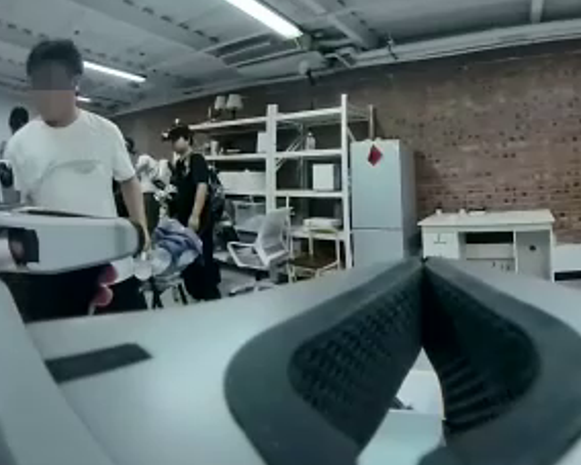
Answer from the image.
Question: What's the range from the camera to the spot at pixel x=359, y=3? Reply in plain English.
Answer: Its depth is about 2.38 m.

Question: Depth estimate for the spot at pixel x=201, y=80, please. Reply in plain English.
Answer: The spot at pixel x=201, y=80 sits about 5.10 m away.

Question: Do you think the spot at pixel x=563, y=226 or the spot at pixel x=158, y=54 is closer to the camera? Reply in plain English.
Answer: The spot at pixel x=563, y=226 is closer to the camera.

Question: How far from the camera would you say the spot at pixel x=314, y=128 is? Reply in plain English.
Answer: Around 3.95 m.

